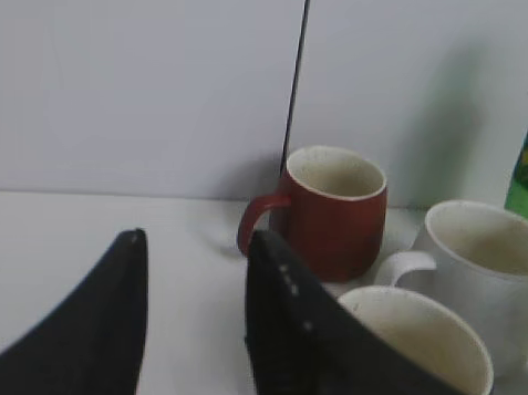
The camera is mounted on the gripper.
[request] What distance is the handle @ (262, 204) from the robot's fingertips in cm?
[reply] 30.4 cm
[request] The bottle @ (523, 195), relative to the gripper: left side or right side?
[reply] Right
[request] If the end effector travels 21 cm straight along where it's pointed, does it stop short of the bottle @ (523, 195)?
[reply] Yes
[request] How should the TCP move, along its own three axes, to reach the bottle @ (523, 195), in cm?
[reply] Right by 24.7 cm, then down by 12.3 cm, then forward by 26.3 cm
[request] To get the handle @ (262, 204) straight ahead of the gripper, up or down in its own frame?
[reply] Down
